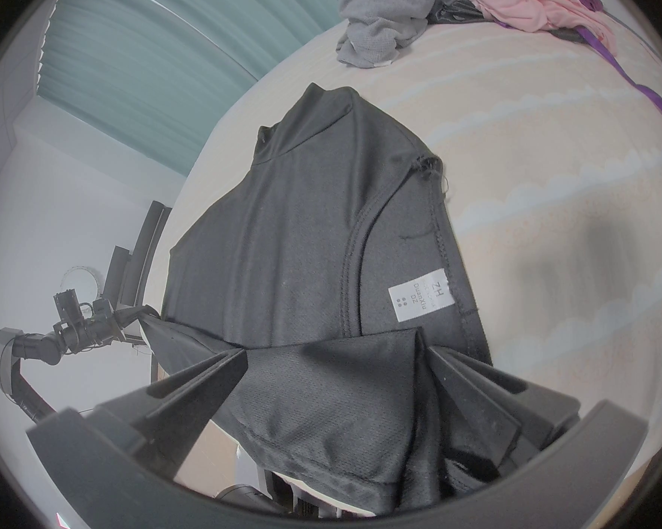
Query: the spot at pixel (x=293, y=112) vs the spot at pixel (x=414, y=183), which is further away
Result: the spot at pixel (x=293, y=112)
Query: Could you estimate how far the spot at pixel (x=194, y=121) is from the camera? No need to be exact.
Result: 131 centimetres
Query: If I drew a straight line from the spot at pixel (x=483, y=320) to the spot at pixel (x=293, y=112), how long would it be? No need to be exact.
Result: 33 centimetres
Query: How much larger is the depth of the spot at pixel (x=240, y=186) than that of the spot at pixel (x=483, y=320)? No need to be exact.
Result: 19 centimetres
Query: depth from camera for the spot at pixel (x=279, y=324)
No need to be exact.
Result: 15 centimetres
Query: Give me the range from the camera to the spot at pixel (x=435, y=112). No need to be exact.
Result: 12 centimetres
